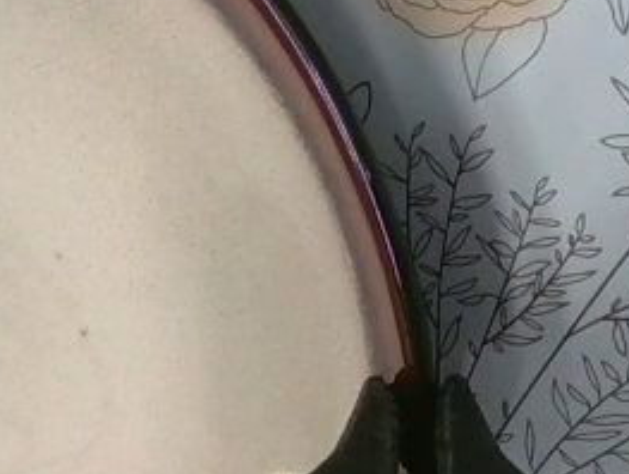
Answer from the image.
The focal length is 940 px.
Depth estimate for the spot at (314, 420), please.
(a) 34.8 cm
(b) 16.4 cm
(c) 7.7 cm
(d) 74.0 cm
(b) 16.4 cm
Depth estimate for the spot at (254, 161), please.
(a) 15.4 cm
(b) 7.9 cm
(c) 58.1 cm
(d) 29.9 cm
(a) 15.4 cm
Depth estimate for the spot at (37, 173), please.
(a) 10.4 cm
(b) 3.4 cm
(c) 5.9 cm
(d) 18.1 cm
(d) 18.1 cm
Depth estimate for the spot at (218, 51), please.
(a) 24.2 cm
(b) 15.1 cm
(b) 15.1 cm
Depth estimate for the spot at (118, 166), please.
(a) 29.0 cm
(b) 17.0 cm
(b) 17.0 cm
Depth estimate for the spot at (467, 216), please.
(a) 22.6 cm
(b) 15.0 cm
(b) 15.0 cm
